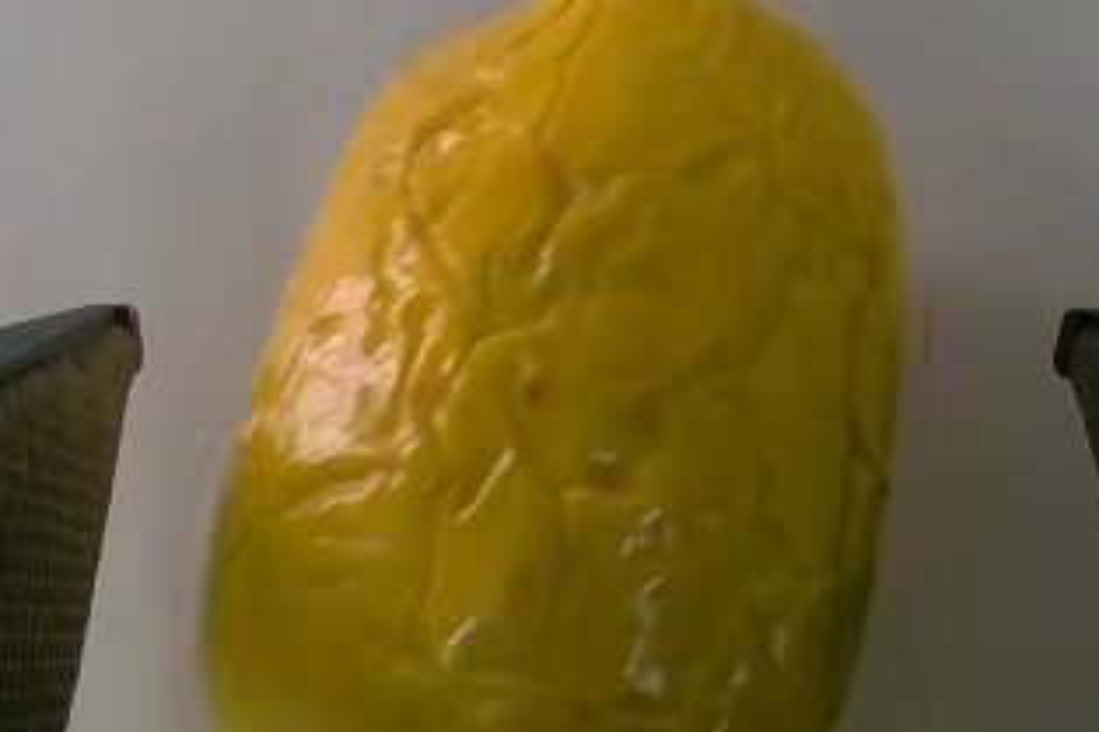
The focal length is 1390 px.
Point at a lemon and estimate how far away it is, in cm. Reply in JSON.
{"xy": [565, 464], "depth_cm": 8.3}
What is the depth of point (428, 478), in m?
0.082
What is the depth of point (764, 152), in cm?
9.6
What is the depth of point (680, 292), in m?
0.089
